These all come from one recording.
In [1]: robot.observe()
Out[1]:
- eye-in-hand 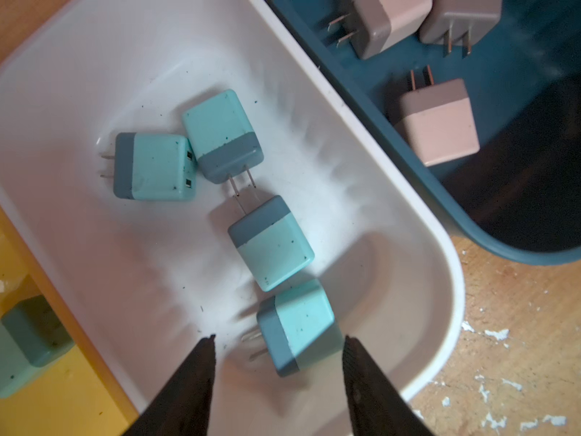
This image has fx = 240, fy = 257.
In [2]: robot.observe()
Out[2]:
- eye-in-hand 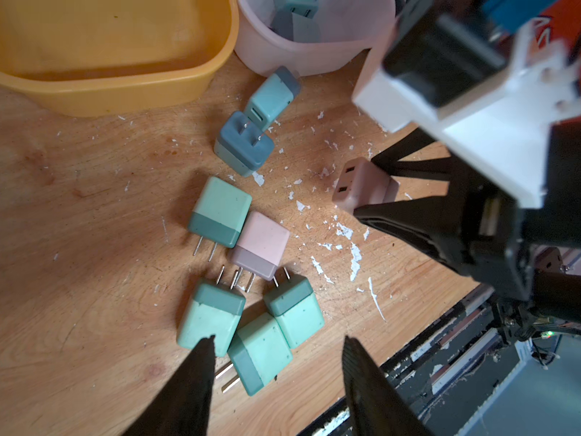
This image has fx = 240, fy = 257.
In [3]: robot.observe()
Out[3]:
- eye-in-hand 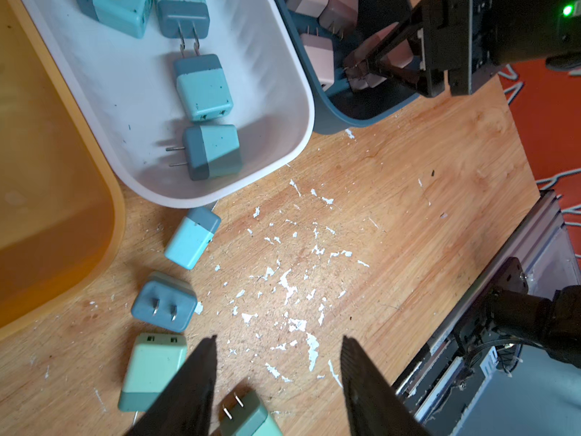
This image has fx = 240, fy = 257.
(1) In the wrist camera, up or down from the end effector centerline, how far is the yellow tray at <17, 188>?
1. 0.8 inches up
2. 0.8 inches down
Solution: 1
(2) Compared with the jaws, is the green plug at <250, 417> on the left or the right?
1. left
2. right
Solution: 1
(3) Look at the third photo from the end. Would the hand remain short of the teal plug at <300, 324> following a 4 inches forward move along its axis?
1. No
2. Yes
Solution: 1
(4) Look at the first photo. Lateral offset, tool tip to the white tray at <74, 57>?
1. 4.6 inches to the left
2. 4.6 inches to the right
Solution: 1
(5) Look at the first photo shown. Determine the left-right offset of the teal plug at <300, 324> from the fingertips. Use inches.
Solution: 0.6 inches to the right
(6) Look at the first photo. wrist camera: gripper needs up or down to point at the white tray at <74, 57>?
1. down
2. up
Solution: 2
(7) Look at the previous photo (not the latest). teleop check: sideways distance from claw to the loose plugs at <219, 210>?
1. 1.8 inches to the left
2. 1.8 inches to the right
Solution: 1
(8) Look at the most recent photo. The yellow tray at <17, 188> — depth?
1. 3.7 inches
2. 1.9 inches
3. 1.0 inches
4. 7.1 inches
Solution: 4
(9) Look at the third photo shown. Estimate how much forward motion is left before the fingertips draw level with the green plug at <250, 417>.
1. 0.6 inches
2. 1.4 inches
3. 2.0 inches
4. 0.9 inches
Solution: 3
